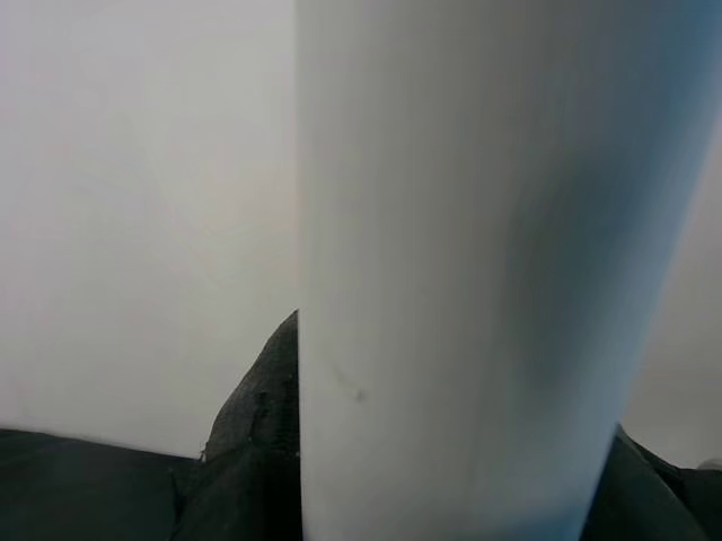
Input: is the spot at pixel (x=434, y=380) further away than 1 in from cam
Format: JSON
Output: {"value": true}
Input: Tell me how far into the scene the leg at (x=473, y=272) sits, measured from the camera. [inches] Format: JSON
Output: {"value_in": 2.3}
Input: Quick one: depth of the spot at pixel (x=272, y=410) (inches)? Format: JSON
Output: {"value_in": 2.7}
